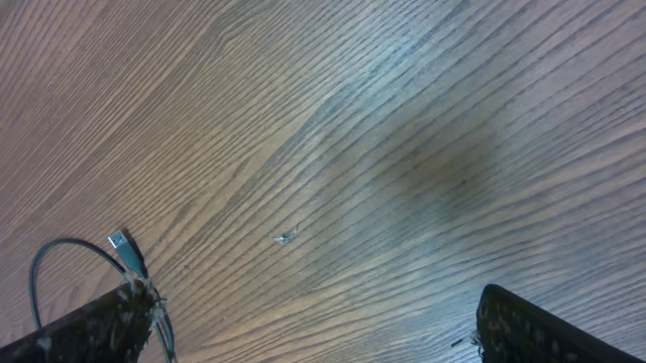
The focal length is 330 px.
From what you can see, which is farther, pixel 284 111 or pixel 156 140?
pixel 156 140

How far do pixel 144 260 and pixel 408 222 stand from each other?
253mm

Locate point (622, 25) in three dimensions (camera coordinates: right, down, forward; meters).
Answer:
(0.173, -0.089, 0.187)

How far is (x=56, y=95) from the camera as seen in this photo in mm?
312

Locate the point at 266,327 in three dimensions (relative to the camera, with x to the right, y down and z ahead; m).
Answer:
(-0.048, 0.132, 0.293)

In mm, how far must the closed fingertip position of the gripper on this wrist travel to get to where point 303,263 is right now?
180

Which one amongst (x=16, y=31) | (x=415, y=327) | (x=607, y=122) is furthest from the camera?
(x=16, y=31)

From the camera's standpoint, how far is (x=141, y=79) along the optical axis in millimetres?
282

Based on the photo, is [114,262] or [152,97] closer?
[152,97]

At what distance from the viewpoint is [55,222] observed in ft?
1.13

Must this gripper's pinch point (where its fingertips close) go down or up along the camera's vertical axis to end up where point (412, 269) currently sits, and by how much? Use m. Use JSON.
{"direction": "down", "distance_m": 0.033}

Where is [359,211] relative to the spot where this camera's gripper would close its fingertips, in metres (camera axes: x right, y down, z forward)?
(0.030, -0.011, 0.155)

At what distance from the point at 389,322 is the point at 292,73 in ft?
0.68

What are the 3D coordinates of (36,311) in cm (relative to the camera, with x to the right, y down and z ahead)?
(-33.0, 15.3, 37.8)

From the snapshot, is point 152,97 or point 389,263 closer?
point 389,263

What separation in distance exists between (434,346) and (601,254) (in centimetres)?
13.1

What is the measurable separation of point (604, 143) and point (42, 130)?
1.544 feet

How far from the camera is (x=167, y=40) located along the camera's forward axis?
0.882ft

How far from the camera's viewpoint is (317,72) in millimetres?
240

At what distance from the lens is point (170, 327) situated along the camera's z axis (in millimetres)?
325

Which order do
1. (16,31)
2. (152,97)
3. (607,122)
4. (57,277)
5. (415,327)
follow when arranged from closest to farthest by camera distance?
(607,122)
(415,327)
(152,97)
(16,31)
(57,277)

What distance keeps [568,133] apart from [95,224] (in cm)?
41.0

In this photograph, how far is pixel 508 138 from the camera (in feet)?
0.70

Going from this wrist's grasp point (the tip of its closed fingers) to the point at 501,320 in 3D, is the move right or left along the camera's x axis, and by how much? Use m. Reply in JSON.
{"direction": "right", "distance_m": 0.047}

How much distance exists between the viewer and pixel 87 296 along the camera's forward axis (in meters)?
0.35

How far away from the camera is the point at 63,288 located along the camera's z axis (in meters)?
0.36

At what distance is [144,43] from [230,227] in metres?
0.17
